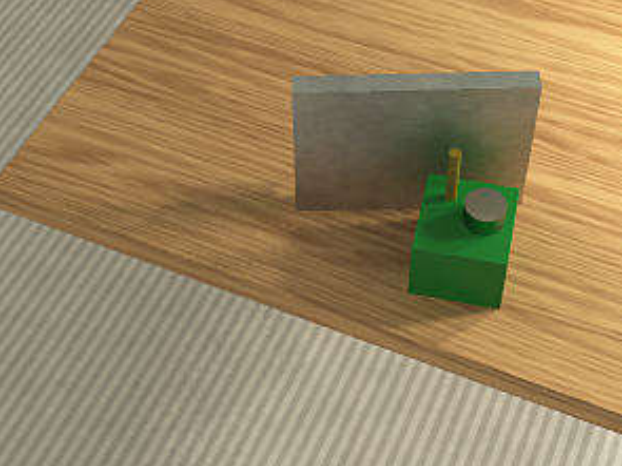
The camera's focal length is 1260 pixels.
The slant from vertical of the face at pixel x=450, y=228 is 90°.
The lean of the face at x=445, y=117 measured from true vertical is 0°.
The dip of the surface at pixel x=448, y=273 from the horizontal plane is 90°.
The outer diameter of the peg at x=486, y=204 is 38mm.
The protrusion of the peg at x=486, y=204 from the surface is 21mm.
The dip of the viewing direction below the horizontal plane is 52°.
